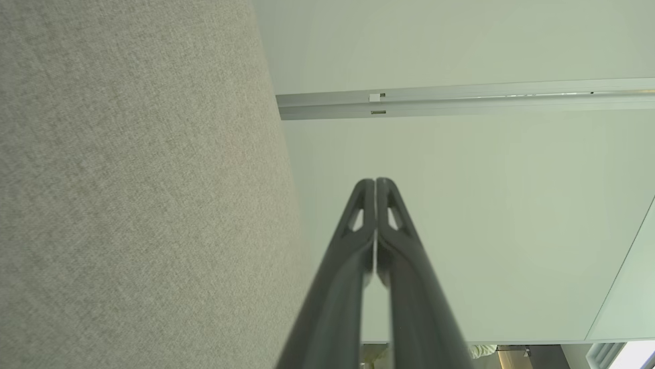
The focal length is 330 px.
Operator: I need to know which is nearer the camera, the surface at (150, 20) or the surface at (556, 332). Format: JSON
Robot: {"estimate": "surface at (150, 20)"}
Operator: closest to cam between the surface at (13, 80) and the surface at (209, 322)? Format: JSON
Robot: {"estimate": "surface at (13, 80)"}
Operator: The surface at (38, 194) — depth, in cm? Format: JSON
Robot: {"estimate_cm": 14.9}
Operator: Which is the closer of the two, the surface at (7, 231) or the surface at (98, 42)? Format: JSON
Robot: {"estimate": "surface at (7, 231)"}
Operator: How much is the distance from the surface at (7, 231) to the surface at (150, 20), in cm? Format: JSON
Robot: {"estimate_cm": 13.7}
